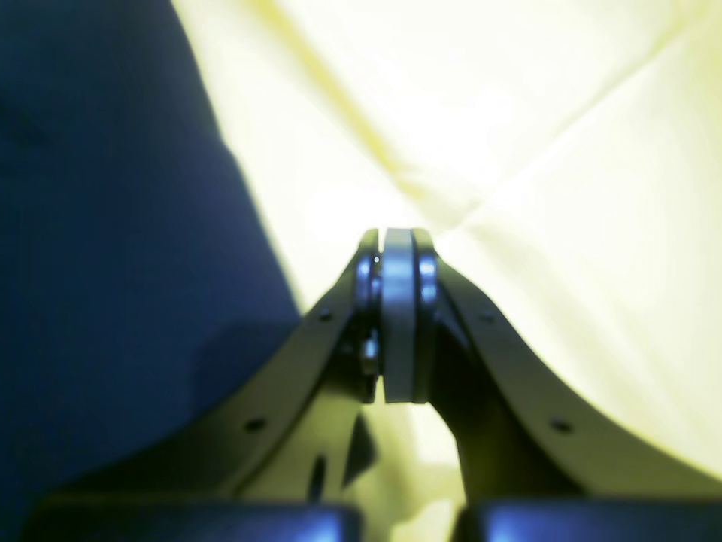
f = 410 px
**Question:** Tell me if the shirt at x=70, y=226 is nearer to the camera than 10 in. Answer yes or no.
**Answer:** Yes

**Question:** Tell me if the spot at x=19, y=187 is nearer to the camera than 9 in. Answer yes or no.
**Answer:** Yes

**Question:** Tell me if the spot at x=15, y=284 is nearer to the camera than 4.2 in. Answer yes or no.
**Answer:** No

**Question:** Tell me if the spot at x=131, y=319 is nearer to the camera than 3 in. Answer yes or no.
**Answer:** No

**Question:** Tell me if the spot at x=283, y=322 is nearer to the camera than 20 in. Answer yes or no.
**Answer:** Yes

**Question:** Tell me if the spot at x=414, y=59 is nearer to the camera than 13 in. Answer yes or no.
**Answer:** Yes

